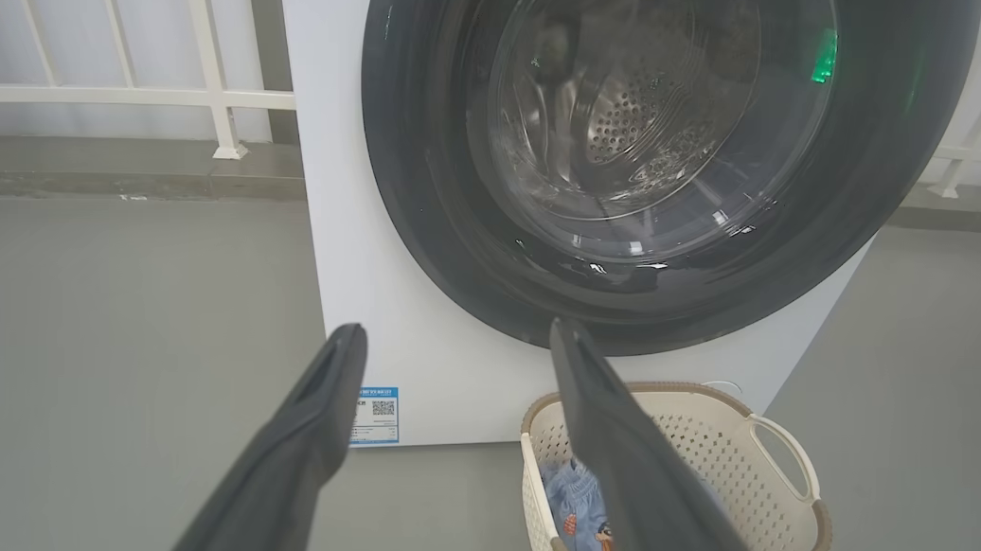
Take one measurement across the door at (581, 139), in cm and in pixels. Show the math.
Physical size ≈ 46.4 cm
Edge pixels: (365, 139), (940, 139)
Apparent size = 940 - 365 = 575 px
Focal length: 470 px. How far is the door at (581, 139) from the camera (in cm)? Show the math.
Distance = focal length · physical size / apparent size = 470 · 46.4 / 575 = 37.9 cm
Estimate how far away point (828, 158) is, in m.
0.401
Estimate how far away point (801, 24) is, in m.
0.362
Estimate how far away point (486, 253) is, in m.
0.413
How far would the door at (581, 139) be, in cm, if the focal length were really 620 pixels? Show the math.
Distance = focal length · physical size / apparent size = 620 · 46.4 / 575 = 50.0 cm
